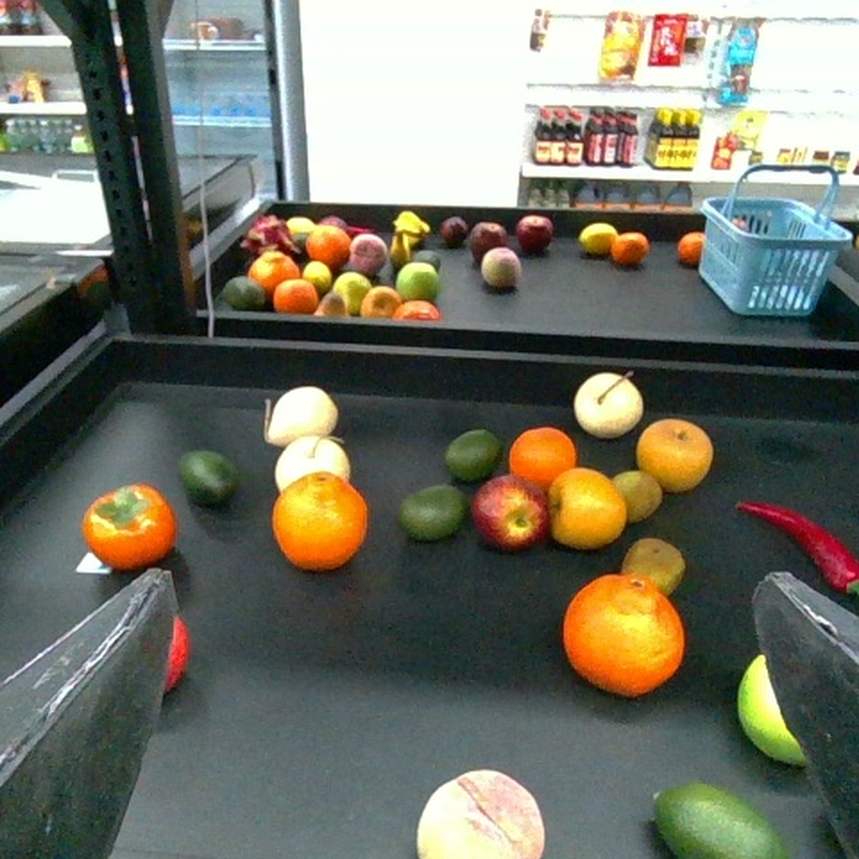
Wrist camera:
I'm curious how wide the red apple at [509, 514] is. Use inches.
That'd be about 3.2 in.

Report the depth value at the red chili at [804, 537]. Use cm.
79.5 cm.

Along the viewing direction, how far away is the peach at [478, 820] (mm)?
The peach at [478, 820] sits about 461 mm away.

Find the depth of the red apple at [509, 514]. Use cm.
The camera is 75.6 cm from the red apple at [509, 514].

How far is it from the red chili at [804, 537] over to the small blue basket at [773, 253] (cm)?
Best guess: 95.4 cm.

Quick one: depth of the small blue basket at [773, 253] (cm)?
Close to 152.2 cm.

